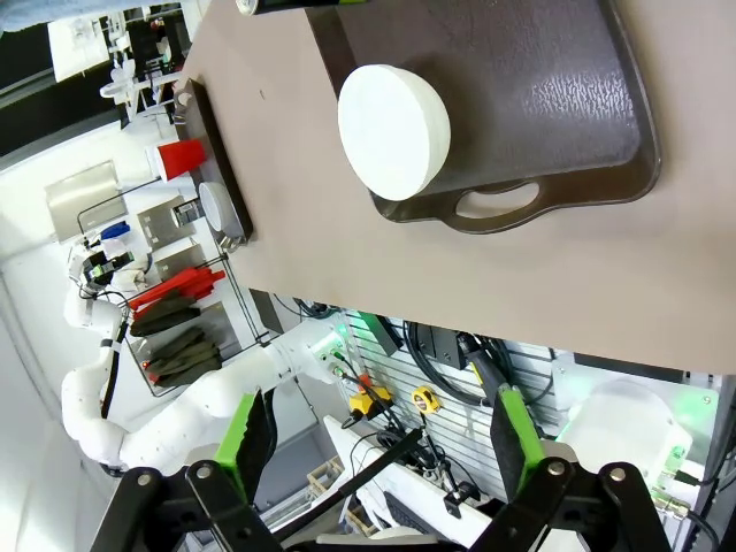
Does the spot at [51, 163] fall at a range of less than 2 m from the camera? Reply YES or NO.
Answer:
NO
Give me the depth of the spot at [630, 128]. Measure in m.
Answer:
0.21 m
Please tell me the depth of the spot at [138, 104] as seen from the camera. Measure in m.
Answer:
3.16 m
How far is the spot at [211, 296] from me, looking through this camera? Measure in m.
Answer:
4.27 m
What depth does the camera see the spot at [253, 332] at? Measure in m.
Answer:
4.56 m
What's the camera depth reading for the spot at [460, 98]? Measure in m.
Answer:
0.31 m
